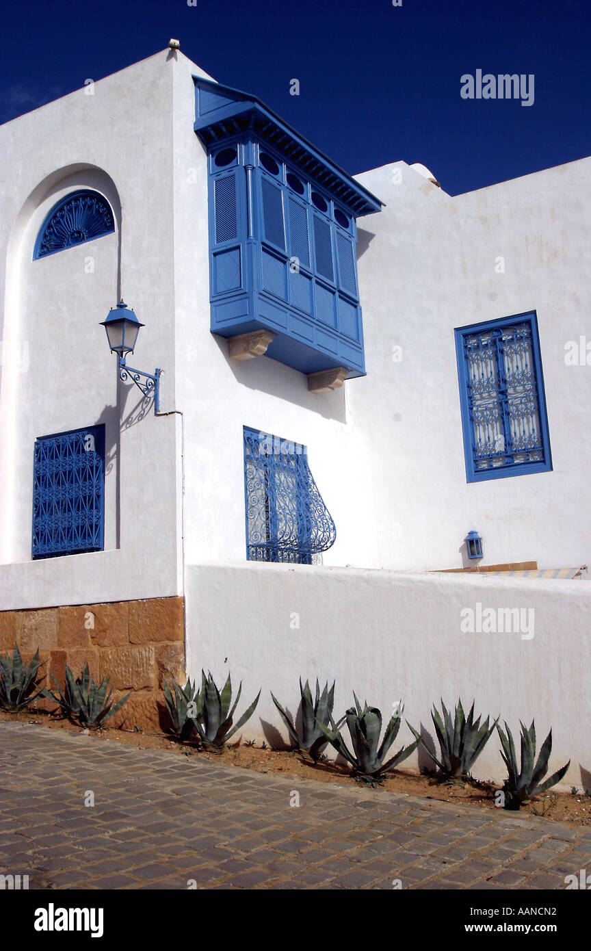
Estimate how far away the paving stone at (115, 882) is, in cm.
375.6
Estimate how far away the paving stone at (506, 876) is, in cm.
407.4
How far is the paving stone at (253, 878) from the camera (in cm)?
391.6
